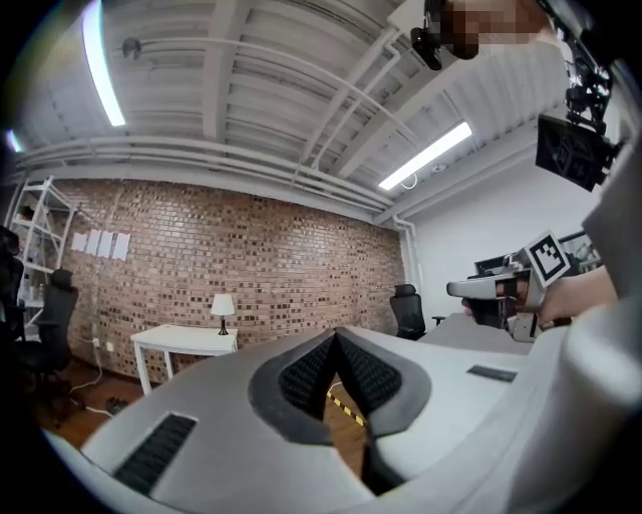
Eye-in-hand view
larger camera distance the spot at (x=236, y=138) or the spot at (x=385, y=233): The spot at (x=385, y=233).
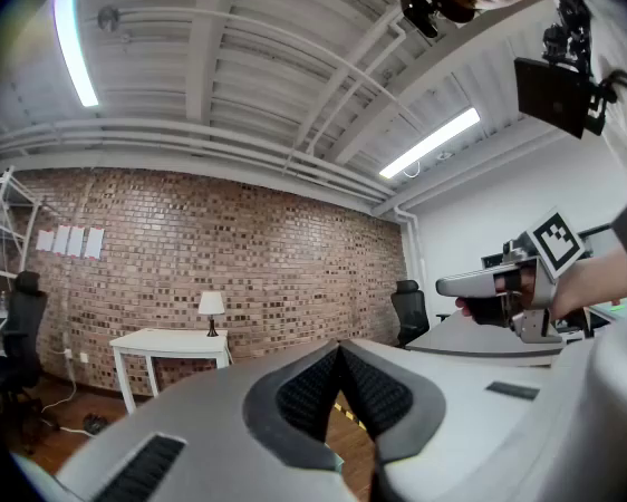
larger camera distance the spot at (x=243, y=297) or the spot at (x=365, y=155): The spot at (x=365, y=155).
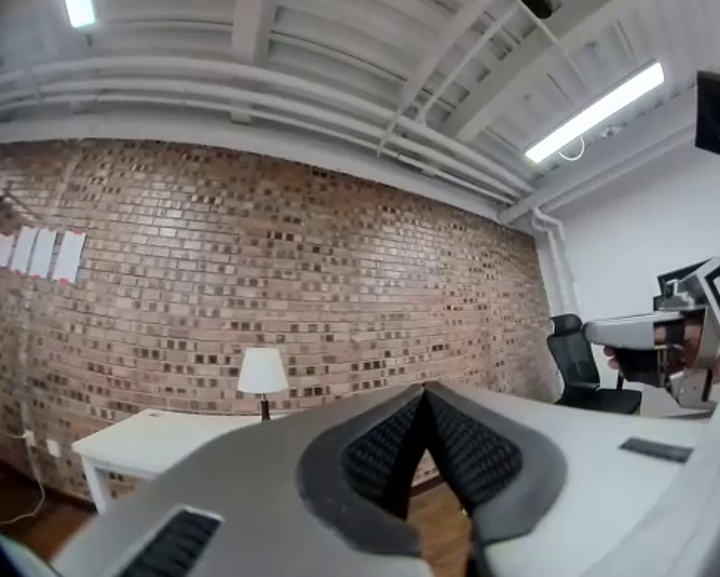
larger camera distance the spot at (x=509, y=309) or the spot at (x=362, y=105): The spot at (x=509, y=309).
